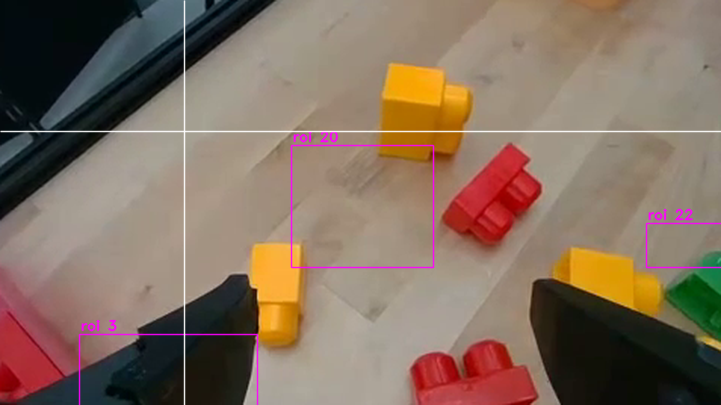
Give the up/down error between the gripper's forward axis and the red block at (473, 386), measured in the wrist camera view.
down by 4.7 inches
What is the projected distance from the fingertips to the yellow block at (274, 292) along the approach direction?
6.4 inches
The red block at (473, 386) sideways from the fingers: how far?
right by 2.3 inches
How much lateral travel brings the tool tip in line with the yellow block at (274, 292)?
left by 2.1 inches
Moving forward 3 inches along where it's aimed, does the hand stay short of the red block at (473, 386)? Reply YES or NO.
YES
